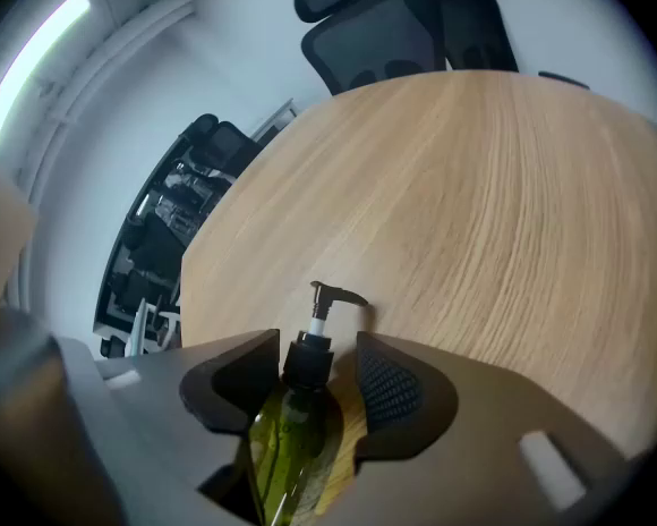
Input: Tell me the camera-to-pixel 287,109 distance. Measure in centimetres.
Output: 111.5 centimeters
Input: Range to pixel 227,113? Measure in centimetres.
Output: 129.3 centimeters
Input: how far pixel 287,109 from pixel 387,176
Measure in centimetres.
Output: 156.2 centimeters
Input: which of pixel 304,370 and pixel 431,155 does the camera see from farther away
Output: Pixel 431,155
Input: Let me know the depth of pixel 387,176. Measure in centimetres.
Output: 19.4 centimeters
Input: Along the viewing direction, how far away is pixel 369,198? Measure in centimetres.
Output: 19.3 centimeters
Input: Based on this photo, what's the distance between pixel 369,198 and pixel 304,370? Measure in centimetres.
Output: 18.4 centimeters
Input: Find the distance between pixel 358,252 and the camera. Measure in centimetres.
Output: 17.1 centimeters
